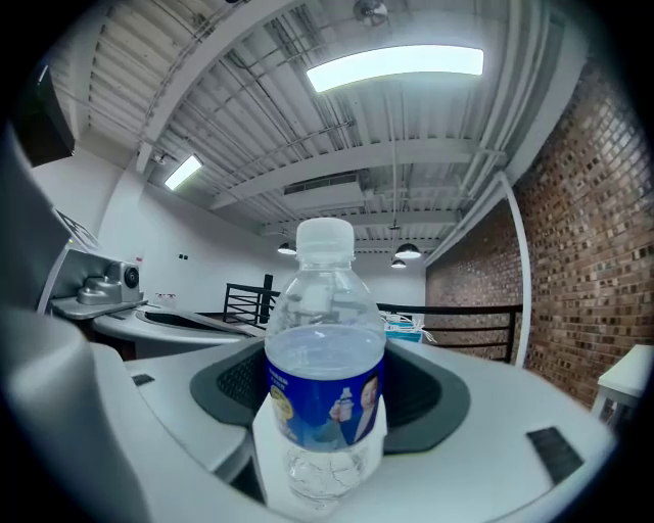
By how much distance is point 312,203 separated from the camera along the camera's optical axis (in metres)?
2.676

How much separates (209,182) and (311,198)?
83.02 inches

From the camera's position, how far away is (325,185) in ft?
7.312

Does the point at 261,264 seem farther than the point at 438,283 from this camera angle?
Yes

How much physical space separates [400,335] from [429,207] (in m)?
3.091

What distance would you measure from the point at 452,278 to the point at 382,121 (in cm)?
337.9

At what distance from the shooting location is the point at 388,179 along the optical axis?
222.4 centimetres

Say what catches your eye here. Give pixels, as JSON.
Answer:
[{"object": "bottle", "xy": [325, 388]}]

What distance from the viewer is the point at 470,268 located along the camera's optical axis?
220.3 centimetres

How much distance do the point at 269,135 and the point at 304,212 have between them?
6.850 feet

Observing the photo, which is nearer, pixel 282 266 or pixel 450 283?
pixel 450 283

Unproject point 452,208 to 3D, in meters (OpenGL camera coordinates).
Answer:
(2.566, 1.049, -2.572)

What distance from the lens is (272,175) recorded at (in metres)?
2.220

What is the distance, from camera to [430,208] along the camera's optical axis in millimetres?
2744

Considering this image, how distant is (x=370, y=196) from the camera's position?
227.6cm

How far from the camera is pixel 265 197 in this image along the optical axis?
306.1 cm

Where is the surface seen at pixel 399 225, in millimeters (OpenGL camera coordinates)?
(1512, 730, -3024)

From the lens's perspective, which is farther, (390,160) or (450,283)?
(450,283)
